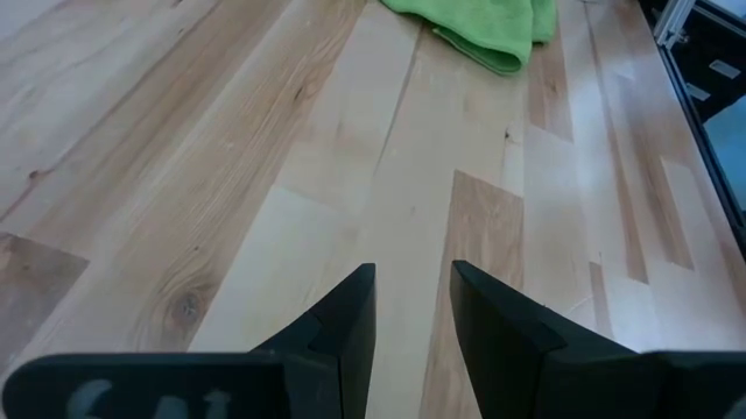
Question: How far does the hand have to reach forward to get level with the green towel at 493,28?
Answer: approximately 224mm

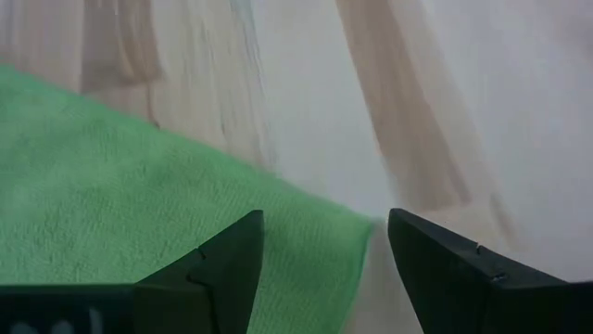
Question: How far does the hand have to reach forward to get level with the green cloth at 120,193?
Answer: approximately 18mm

